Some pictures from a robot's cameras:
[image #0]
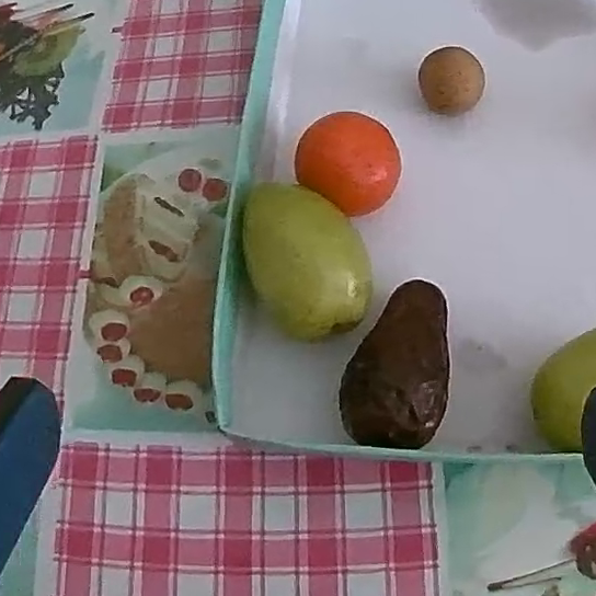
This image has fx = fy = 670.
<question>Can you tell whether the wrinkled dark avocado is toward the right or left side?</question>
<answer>right</answer>
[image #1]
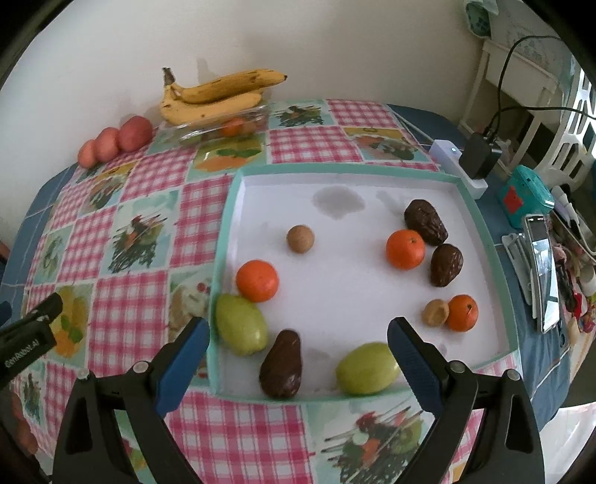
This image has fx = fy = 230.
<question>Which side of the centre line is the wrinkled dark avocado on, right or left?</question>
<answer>right</answer>
